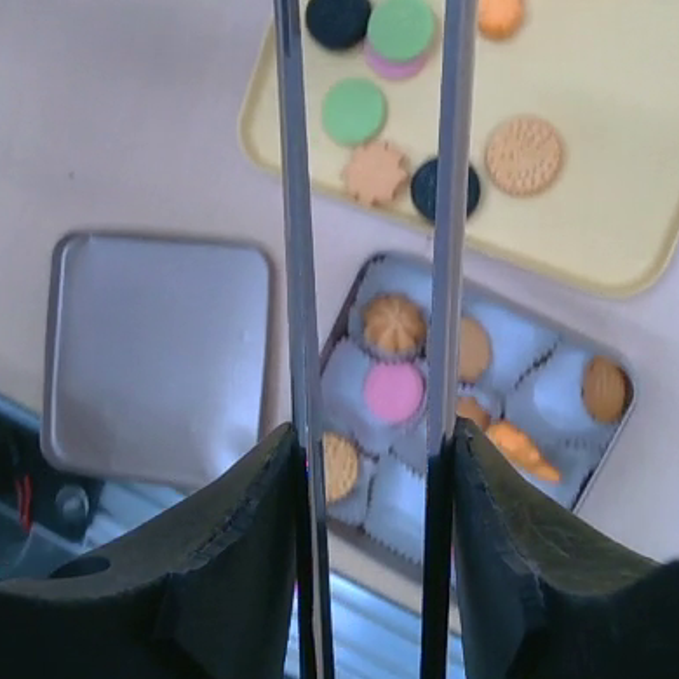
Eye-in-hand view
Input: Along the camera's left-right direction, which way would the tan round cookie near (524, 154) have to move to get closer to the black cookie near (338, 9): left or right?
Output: left
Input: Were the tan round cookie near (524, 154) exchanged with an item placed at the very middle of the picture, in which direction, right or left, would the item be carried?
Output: right
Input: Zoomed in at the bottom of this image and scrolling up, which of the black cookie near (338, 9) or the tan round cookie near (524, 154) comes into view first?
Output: the tan round cookie
